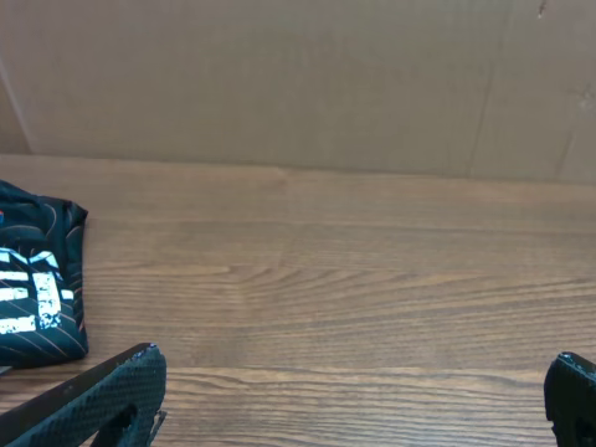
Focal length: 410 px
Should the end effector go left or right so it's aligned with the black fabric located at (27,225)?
Left.

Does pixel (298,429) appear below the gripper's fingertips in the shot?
Yes.

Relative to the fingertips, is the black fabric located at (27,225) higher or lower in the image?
Higher.

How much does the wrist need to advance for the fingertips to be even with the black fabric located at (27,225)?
Approx. 0.233 m.

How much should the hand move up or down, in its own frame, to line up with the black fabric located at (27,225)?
0.078 m down.

